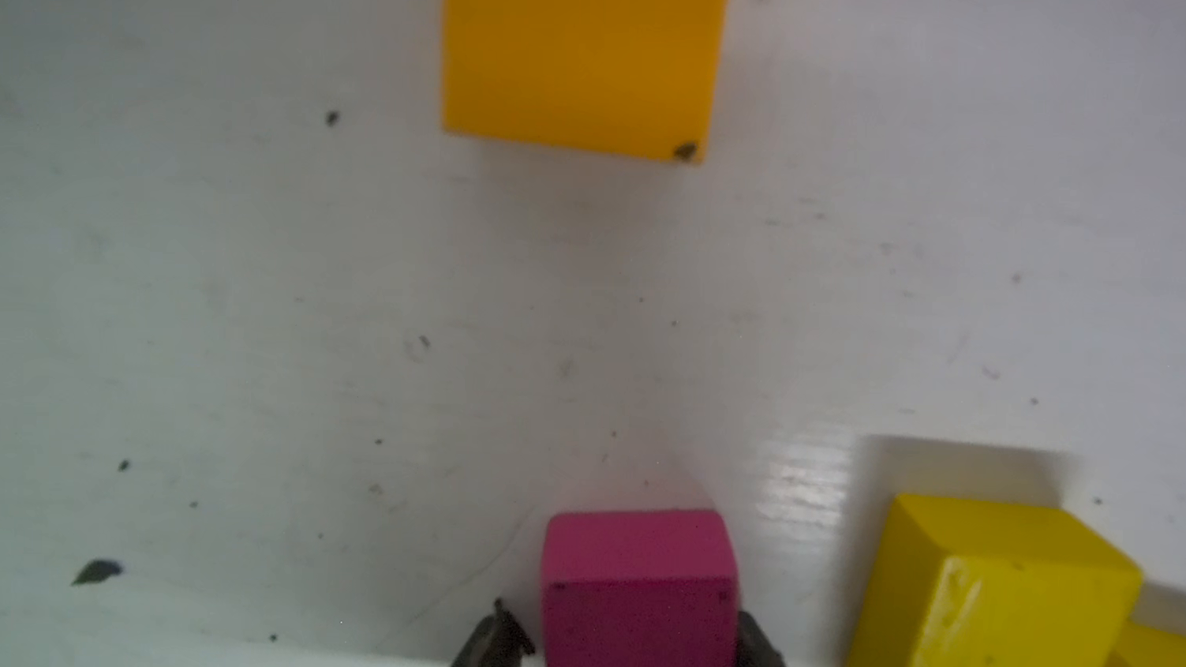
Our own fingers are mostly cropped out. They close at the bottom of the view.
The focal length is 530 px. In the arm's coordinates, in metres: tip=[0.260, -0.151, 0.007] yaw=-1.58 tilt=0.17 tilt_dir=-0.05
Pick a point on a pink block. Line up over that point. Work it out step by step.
Pink block: pixel (639, 660)
Where the gripper would land: (621, 640)
Error right in the picture ≈ 0.003 m
Error up in the picture ≈ 0.011 m, ignoring height (the point only appears below the landing spot because of the viewpoint)
Picture right, in the arm's axes = (cos(yaw), sin(yaw)) = (cos(-1.58), sin(-1.58)) = (-0.009, -1.000)
Picture up, in the arm's axes = (-sin(yaw), cos(yaw)) = (1.000, -0.009)
Move = error right × picture right + error up × picture up = 0.003 × (-0.009, -1.000) + 0.011 × (1.000, -0.009) = (0.011, -0.003) m
Target = tip + move = (0.260, -0.151) + (0.011, -0.003) = (0.271, -0.154) m
Length of the move = √(0.011² + (-0.003)²) = 0.011 m
Lined up before moving (within 0.02 m)? 0.011 < 0.02, so yes
